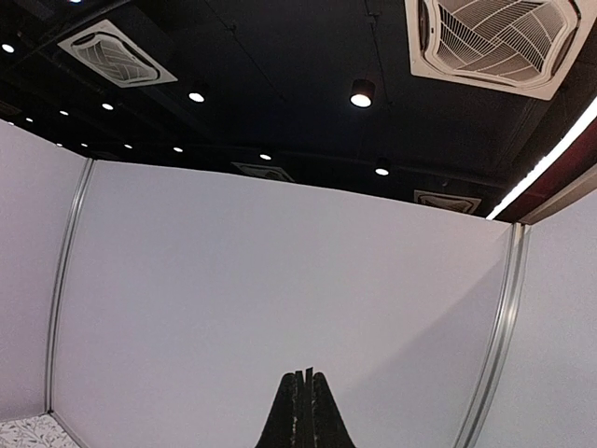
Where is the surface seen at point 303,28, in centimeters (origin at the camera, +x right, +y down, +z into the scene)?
(3.1, -162.7, 234.3)

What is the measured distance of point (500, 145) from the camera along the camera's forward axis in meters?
2.972

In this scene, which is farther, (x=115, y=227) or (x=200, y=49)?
(x=200, y=49)

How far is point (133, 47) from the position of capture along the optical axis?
2132 millimetres

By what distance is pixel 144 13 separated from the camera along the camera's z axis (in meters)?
2.094

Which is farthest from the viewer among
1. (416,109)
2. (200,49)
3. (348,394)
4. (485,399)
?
(416,109)

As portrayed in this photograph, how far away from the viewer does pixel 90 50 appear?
214.9 cm

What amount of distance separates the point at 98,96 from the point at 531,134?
4.967 m

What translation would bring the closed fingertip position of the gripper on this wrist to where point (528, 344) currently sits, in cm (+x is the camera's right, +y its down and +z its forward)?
(34.7, 13.5, 28.0)

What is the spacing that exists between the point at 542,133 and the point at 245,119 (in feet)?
10.788

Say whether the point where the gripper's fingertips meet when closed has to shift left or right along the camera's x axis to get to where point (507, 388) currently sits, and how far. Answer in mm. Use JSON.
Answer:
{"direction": "right", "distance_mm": 326}

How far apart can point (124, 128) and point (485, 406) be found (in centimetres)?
500.9

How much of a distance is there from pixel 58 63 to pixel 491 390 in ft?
13.496

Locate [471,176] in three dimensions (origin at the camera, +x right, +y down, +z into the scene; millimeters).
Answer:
(2163, -566, 3588)

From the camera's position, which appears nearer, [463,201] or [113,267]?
[113,267]

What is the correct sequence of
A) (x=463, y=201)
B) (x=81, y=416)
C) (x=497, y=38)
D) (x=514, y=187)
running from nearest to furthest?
1. (x=81, y=416)
2. (x=497, y=38)
3. (x=514, y=187)
4. (x=463, y=201)

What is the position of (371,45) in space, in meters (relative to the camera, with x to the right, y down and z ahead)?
(0.610, -1.498, 2.372)

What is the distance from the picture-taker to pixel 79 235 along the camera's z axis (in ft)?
2.868

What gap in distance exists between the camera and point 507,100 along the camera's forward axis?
2.372 metres

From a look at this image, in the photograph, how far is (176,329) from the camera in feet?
2.215

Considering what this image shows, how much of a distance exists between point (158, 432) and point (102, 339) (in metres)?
0.313

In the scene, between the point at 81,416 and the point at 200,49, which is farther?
the point at 200,49

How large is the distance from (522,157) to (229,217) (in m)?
3.487

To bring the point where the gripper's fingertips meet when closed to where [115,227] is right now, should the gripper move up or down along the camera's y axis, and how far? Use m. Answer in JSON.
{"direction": "up", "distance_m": 0.037}

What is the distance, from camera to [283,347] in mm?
588

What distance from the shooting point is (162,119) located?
3.815 meters

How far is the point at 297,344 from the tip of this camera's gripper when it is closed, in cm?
52.1
